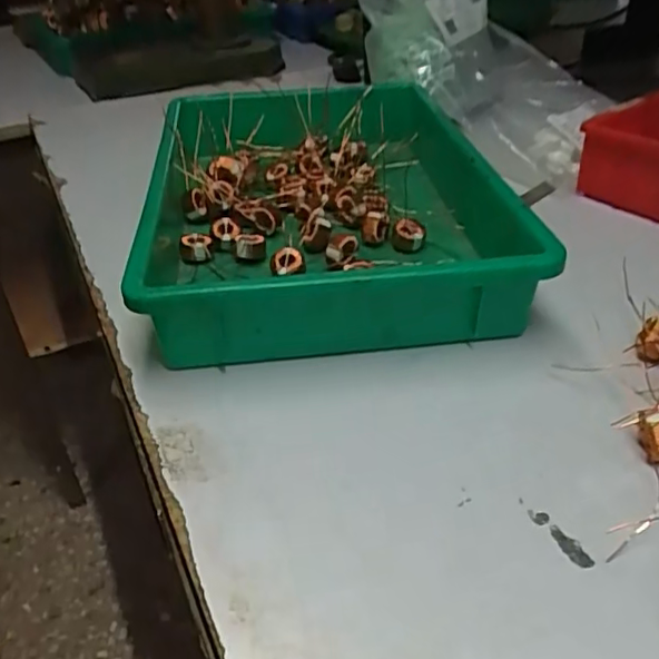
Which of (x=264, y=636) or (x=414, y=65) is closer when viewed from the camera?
(x=264, y=636)

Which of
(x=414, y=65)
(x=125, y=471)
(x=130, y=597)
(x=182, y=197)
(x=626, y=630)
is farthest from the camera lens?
(x=125, y=471)

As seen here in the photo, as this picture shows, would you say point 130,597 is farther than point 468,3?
Yes

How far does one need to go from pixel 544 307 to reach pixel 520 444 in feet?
0.394

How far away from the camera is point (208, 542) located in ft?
0.938

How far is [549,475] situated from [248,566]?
0.479 ft

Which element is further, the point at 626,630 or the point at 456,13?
the point at 456,13

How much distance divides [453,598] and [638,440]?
0.131 meters

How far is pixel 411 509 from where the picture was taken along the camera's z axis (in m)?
0.296

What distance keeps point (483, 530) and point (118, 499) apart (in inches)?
44.92

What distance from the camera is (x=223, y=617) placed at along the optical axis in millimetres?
258

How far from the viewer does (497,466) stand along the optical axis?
12.41 inches

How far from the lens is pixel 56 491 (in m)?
1.229

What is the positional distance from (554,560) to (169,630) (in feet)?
2.888

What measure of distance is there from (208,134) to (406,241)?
0.772ft

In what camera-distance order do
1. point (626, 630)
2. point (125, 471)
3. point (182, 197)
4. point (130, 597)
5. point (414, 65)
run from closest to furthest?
point (626, 630), point (182, 197), point (414, 65), point (130, 597), point (125, 471)

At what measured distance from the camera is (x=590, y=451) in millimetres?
318

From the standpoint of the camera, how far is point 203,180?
0.519 m

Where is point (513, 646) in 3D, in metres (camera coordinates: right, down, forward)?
(0.070, 0.120, 0.246)

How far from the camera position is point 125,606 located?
106.3 cm

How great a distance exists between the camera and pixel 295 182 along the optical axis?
0.564 meters

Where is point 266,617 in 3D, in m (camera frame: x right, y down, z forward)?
(-0.025, 0.114, 0.258)

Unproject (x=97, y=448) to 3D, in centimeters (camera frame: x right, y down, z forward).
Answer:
(-46.5, 23.7, 130.5)
